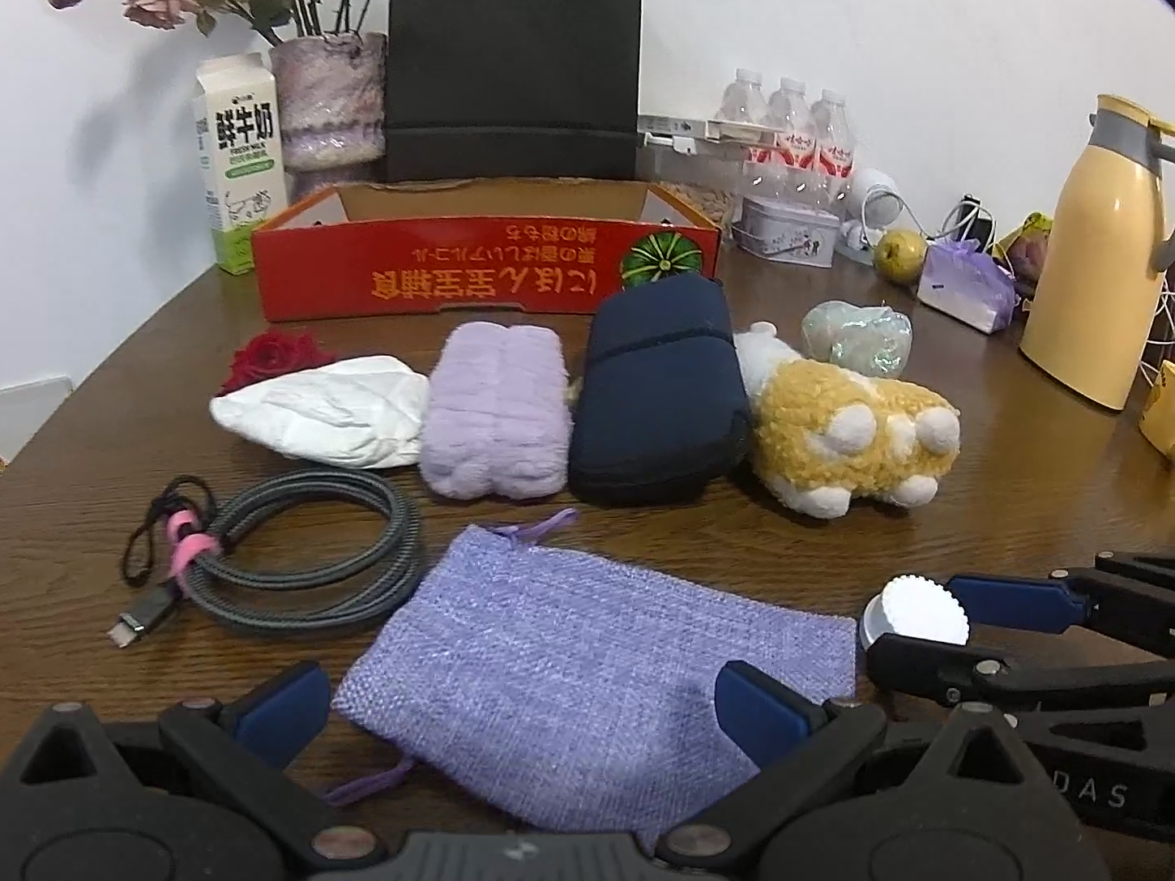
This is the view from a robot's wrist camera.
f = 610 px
Width-wise, the lilac knitted cloth at (497, 425) comes in at 5.4 cm.
The vase at (326, 78) sits 45.1 cm from the camera.
